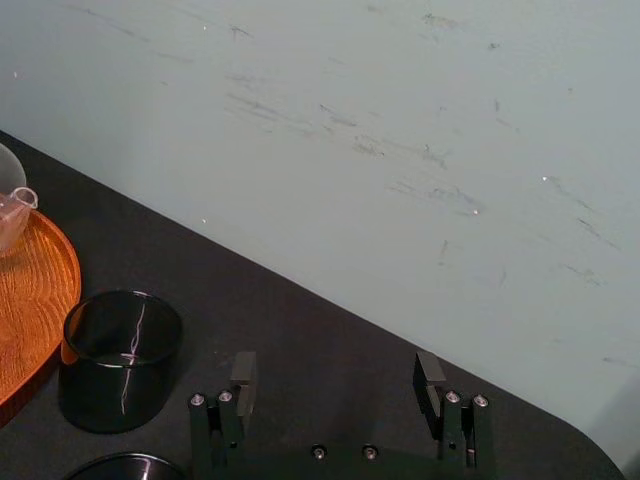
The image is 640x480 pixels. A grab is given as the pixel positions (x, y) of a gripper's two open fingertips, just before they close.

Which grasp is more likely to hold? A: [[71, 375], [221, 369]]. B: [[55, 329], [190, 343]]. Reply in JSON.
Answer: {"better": "B", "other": "finger_hits_object"}

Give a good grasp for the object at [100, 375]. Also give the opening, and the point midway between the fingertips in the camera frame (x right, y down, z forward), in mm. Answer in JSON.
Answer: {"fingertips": [[37, 357], [192, 363]], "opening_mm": 89, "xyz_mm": [-128, 73, 248]}

